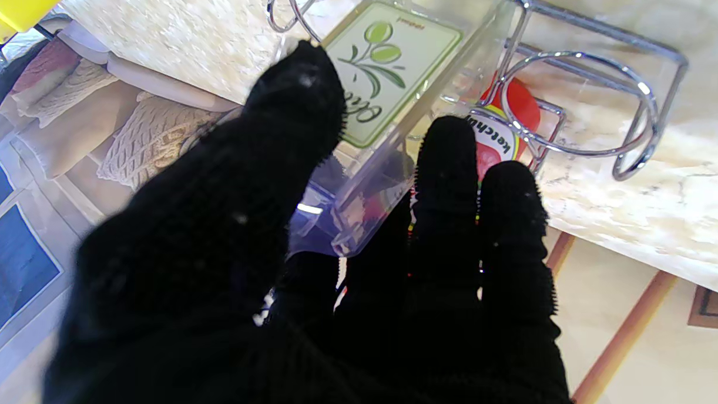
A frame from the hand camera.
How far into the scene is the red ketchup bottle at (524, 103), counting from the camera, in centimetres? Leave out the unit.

16.0

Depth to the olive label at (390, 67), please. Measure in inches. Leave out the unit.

4.4

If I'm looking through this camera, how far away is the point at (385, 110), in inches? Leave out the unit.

4.2

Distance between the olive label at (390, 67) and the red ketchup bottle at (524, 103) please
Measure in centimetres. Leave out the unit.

8.6

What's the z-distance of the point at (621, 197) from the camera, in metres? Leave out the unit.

0.193

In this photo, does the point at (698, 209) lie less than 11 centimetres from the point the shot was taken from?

no

